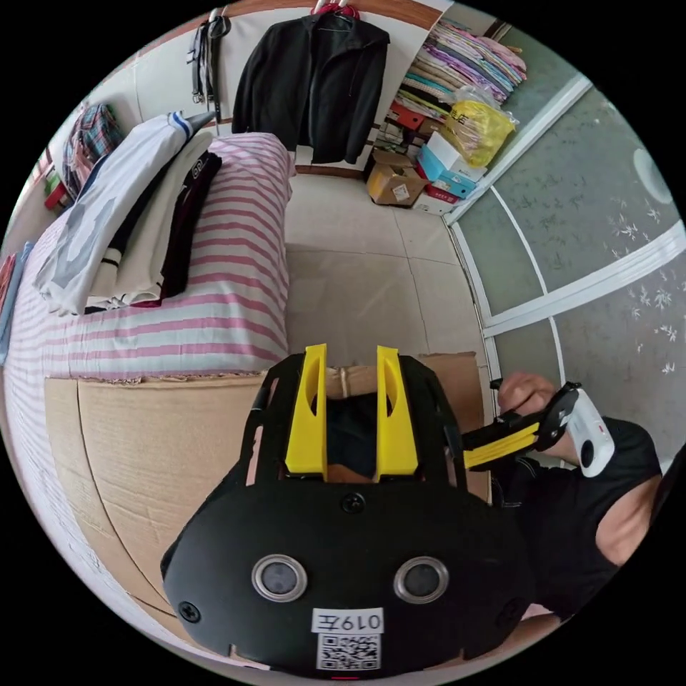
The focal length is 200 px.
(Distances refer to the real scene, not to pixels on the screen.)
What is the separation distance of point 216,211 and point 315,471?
0.51 meters

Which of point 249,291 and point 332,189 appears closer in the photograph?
point 249,291

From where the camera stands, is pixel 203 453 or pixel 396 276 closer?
pixel 203 453

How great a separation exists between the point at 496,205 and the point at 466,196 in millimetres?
269

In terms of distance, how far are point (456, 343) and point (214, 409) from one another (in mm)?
1308

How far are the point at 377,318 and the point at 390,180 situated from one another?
100.6 centimetres

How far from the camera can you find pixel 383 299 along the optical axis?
109.8 cm

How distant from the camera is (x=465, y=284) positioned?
53.70 inches

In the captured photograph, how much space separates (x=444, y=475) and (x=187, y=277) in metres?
0.43

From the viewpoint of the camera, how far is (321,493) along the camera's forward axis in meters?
0.05

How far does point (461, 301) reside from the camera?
1294mm

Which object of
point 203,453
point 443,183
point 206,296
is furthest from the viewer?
point 443,183

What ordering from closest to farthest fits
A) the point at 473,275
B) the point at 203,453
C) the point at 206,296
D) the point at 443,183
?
the point at 203,453, the point at 206,296, the point at 443,183, the point at 473,275

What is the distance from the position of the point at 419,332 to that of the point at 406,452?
3.712 feet

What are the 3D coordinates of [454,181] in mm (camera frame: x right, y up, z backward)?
(785, 1205, -1046)

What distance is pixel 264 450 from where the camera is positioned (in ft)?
0.21

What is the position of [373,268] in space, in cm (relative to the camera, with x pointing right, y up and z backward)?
(15.8, 46.4, -113.1)

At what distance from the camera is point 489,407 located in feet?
3.65

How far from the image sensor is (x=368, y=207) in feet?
4.13

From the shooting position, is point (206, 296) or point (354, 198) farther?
point (354, 198)

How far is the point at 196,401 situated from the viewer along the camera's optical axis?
23.5 centimetres

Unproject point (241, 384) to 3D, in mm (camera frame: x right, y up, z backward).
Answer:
(-146, -51, -254)

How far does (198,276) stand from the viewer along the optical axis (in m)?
0.29
